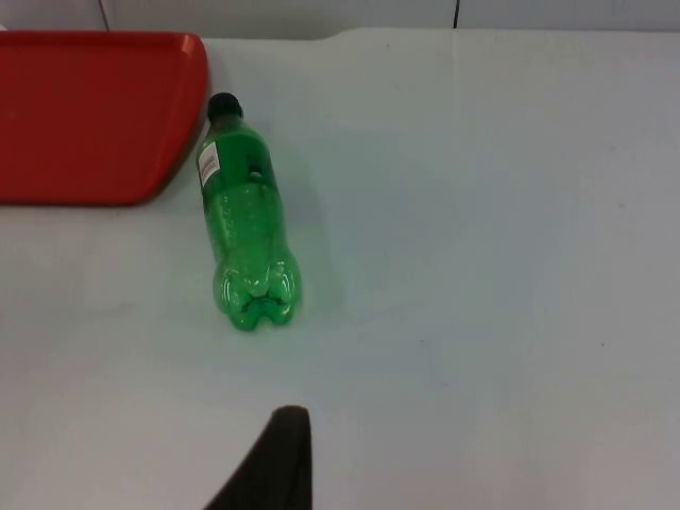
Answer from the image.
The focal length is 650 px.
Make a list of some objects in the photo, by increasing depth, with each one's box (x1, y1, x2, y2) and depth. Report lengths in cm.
green plastic bottle: [197, 92, 301, 330]; 44.9 cm
red plastic tray: [0, 32, 207, 205]; 63.1 cm

